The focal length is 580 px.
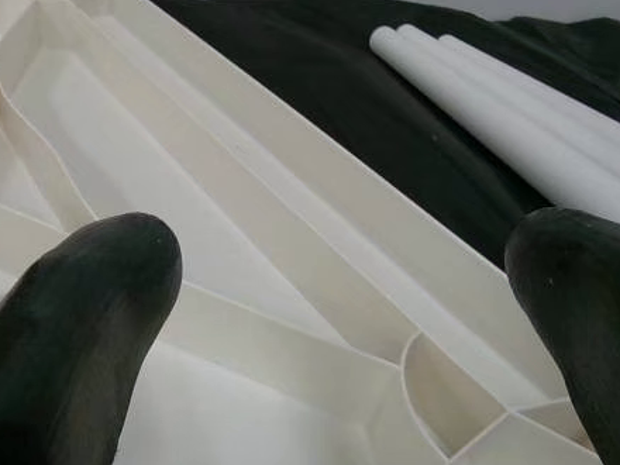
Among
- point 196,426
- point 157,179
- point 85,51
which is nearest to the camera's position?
point 196,426

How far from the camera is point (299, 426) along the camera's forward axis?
188mm

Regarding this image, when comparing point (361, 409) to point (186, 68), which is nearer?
point (361, 409)

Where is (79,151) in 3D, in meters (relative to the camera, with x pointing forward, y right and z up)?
(0.282, -0.115, 0.040)

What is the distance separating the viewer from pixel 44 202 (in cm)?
24.5

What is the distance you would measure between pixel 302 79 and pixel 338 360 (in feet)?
0.814

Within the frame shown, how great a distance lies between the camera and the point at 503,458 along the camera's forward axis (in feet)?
0.594

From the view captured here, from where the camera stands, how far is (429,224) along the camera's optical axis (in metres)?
0.254

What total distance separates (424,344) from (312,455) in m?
0.054

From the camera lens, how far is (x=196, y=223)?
0.260 meters

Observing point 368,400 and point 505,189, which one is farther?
point 505,189

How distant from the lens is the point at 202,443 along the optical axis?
0.176 m

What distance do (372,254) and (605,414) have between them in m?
0.188

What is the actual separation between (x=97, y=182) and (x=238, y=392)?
0.129 meters

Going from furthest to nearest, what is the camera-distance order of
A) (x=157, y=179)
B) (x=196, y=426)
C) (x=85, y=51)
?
1. (x=85, y=51)
2. (x=157, y=179)
3. (x=196, y=426)

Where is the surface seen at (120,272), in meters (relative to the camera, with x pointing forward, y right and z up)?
(0.078, -0.026, -0.005)

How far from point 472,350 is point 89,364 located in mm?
191

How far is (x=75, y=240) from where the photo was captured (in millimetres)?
82

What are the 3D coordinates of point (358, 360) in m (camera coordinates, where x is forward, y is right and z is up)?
(0.188, 0.016, -0.041)

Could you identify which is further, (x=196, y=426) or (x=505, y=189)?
(x=505, y=189)

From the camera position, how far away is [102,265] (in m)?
0.076

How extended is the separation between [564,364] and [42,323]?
7.4 centimetres

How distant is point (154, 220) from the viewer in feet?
0.319
